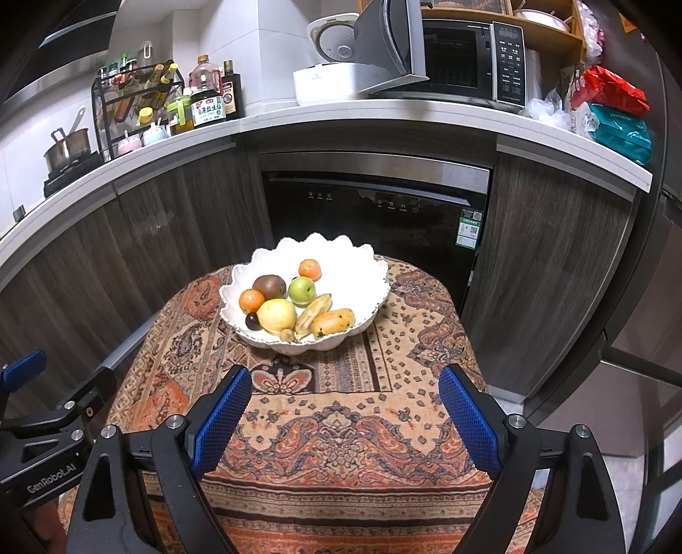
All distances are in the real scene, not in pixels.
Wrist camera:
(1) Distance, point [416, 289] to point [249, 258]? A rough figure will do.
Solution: ~22 inches
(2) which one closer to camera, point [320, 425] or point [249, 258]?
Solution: Point [320, 425]
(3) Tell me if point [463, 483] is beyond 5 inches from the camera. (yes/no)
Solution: Yes
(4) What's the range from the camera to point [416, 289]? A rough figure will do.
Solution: ~19 inches
